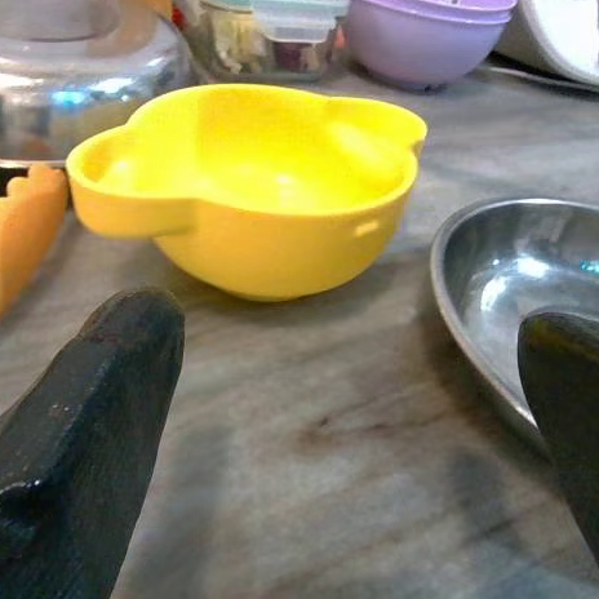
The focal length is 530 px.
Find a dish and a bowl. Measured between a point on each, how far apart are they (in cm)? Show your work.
Dish: pixel (582, 278), depth ≈ 22.2 cm
Bowl: pixel (248, 189), depth ≈ 23.6 cm
Gap in the image plane ≈ 15.0 cm
Depth gap = 23.6 - 22.2 = 1.4 cm
Total distance = √(gap in the image plane² + depth gap²) = √(15.0² + 1.4²) = 15.1 cm
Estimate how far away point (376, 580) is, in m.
0.123
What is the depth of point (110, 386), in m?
0.068
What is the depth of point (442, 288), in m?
0.168
